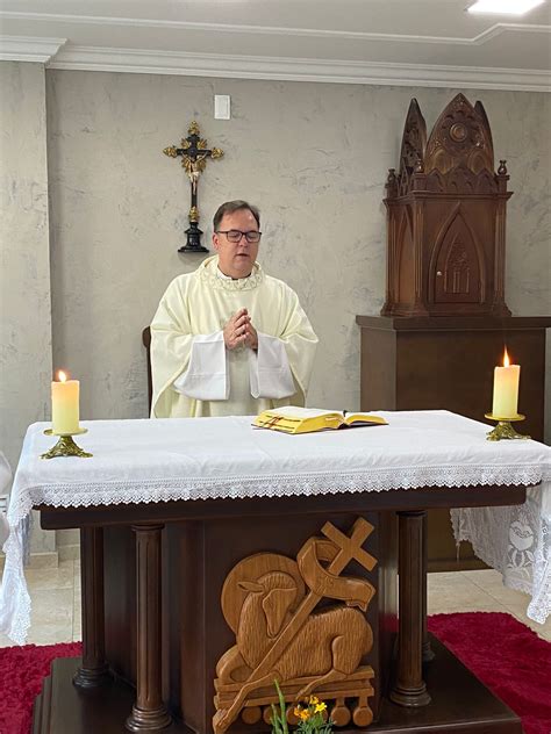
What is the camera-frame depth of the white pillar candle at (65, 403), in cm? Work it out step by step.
Opposite edges: (62, 370), (61, 435)
Actual size parallel to the image plane ≈ 17.1 cm
Size in the image = √((62 - 61)² + (435 - 370)²) = 65 px
Focal length ≈ 950 px
Distance = focal length · actual size / size in the image = 950 · 17.1 / 65 = 249.9 cm
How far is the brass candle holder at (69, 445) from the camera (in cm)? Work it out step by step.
Opposite edges: (41, 454), (92, 454)
Actual size parallel to the image plane ≈ 13.4 cm
Size in the image = 92 - 41 = 51 px
Distance = focal length · actual size / size in the image = 950 · 13.4 / 51 = 249.6 cm
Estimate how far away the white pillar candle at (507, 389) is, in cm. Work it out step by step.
Opposite edges: (505, 348), (502, 421)
Actual size parallel to the image plane ≈ 21.0 cm
Size in the image = √((505 - 502)² + (421 - 348)²) = 73 px
Distance = focal length · actual size / size in the image = 950 · 21.0 / 73 = 273.3 cm
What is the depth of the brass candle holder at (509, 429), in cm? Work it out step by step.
Opposite edges: (487, 439), (529, 437)
Actual size parallel to the image plane ≈ 12.4 cm
Size in the image = √((529 - 487)² + (439 - 437)²) = 42 px
Distance = focal length · actual size / size in the image = 950 · 12.4 / 42 = 280.5 cm
